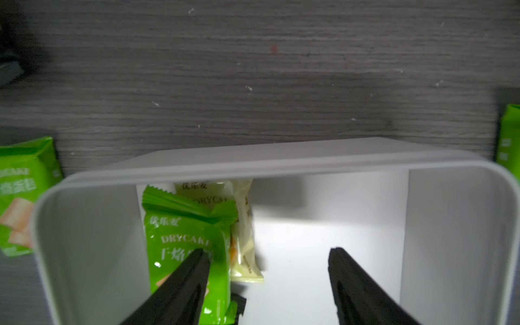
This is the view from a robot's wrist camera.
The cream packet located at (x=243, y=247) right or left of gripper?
left
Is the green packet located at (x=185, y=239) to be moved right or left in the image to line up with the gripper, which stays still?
right
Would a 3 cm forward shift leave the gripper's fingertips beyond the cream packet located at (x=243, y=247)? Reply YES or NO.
YES
